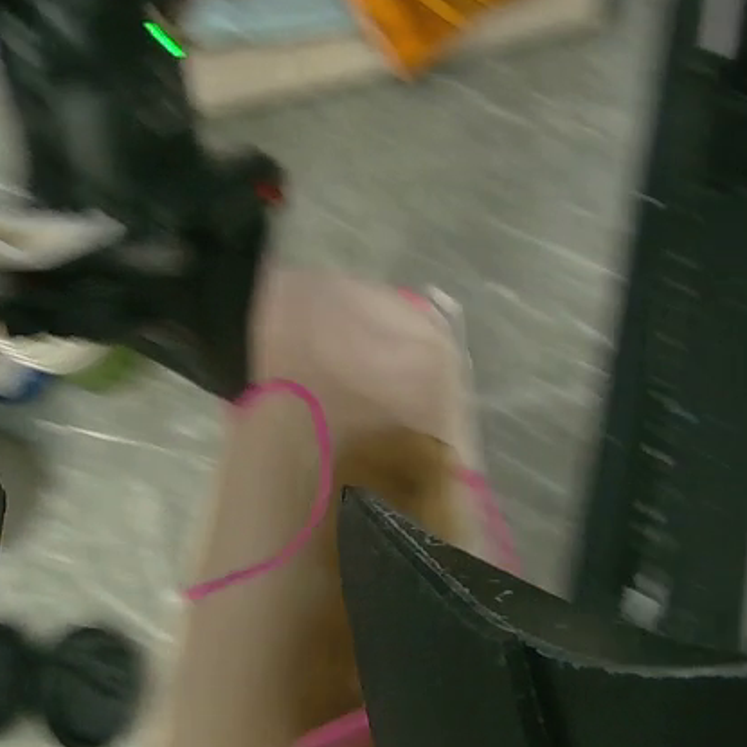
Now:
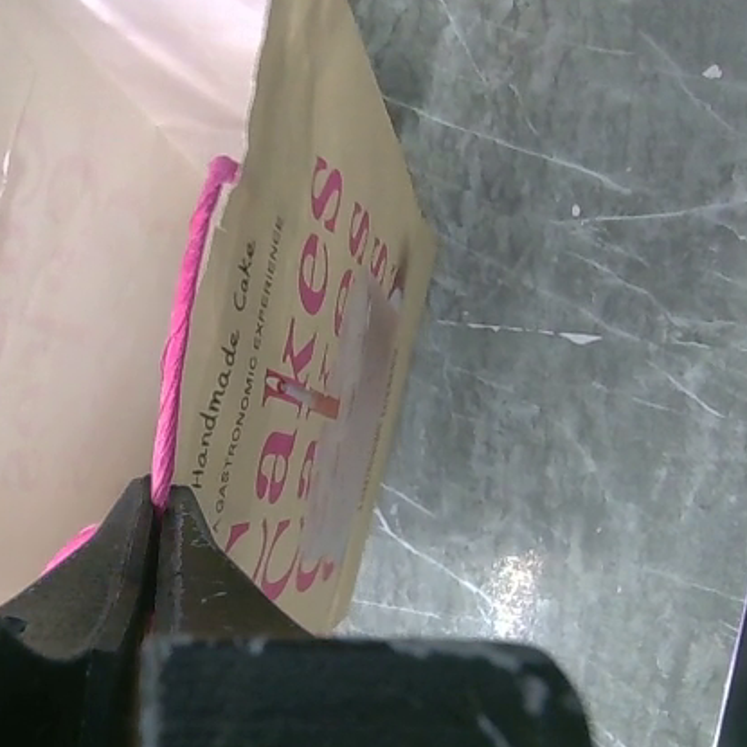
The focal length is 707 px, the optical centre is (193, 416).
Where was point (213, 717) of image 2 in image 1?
on the gripper
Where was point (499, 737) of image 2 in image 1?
on the gripper
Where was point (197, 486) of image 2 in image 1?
moved
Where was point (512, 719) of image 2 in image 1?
on the gripper
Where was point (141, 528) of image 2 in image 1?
on the gripper
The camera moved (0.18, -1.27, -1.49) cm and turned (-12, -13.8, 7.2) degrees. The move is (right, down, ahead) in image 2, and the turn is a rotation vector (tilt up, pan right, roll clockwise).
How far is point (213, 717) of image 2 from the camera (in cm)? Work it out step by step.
Match in image 1: it moves with the camera, so can't triangulate
Depth by eye ≈ 3.1 cm
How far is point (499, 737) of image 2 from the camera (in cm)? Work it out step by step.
Match in image 1: it moves with the camera, so can't triangulate
Depth by eye ≈ 3.1 cm
